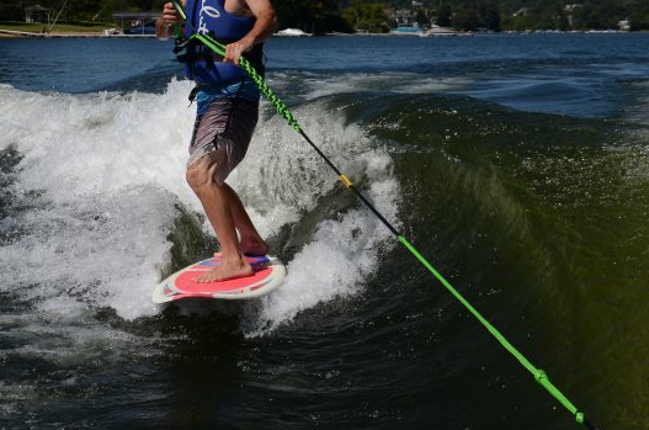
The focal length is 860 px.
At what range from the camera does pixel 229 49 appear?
17.2ft

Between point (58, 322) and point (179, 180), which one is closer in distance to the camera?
point (58, 322)

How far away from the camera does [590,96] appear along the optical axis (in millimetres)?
15216

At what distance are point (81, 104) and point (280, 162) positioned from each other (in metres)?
5.84

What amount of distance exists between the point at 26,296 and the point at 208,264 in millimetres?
1288

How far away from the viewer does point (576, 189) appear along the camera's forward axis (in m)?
6.09

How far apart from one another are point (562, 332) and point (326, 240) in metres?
2.30

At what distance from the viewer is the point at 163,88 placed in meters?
17.3

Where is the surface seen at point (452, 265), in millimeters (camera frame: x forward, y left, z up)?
(5994, -839, -329)

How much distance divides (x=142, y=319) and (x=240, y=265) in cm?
72

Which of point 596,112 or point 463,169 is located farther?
point 596,112

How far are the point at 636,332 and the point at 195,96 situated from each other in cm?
311

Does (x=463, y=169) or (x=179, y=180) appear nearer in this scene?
(x=463, y=169)

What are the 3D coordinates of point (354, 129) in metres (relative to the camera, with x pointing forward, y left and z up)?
(9.37, -0.31, 0.92)

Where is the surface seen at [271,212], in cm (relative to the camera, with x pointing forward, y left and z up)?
(824, 51, 2)

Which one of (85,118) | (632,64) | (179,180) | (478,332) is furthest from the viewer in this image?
(632,64)

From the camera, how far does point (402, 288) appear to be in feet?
19.0

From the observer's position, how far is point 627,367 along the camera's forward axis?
425cm

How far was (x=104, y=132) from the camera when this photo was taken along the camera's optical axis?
34.8 ft

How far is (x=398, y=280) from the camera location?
5898 mm

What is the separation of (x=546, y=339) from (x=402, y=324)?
93cm

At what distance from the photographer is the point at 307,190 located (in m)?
8.05

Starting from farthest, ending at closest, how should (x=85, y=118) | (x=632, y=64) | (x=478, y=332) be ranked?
(x=632, y=64), (x=85, y=118), (x=478, y=332)
